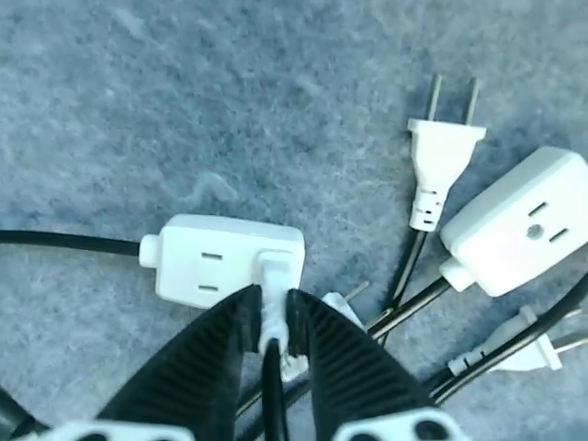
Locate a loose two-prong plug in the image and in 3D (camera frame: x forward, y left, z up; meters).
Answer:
(443, 148), at (0.129, -0.043, 0.023)

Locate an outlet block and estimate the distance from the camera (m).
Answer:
(207, 258), 0.129 m

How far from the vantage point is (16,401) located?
16.1 centimetres

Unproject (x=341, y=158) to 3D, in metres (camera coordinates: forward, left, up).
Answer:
(0.136, -0.012, 0.021)

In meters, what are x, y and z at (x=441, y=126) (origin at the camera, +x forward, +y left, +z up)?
(0.127, -0.042, 0.029)

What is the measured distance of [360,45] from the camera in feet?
0.41

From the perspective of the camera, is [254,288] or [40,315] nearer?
[254,288]

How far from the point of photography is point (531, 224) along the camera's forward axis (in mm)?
130

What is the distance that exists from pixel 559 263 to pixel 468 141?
0.07 meters

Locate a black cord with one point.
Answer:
[64,241]

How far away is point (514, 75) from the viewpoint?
0.13 m

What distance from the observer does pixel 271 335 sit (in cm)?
11.6

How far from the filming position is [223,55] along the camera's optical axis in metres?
0.12

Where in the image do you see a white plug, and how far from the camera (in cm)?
(277,270), 13.1 cm

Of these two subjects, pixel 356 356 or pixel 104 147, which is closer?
pixel 356 356

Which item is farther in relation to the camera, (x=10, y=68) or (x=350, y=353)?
(x=10, y=68)

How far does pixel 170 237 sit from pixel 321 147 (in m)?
0.06

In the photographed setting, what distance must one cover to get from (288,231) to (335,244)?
0.02 meters

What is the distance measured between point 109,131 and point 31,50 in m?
0.03

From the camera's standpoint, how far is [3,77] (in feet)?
0.41

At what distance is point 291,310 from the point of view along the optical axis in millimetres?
120
